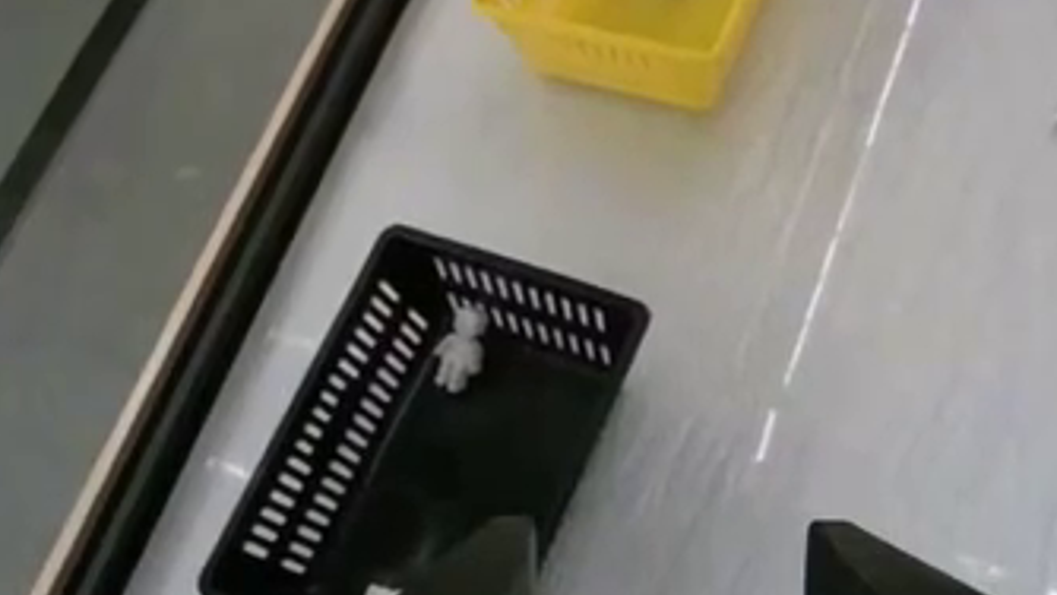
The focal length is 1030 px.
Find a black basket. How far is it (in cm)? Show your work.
Position in the image: (400, 457)
Opposite edges: (298, 389), (558, 519)
Span in pixels = √((558 - 298)² + (519 - 389)²) = 291 px
Physical span ≈ 11.0 cm
Distance = focal length × physical span / span in pixels = 1030 × 11.0 / 291 = 38.9 cm
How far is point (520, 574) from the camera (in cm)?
9.1
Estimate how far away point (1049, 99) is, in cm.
42.2
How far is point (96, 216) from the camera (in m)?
1.660
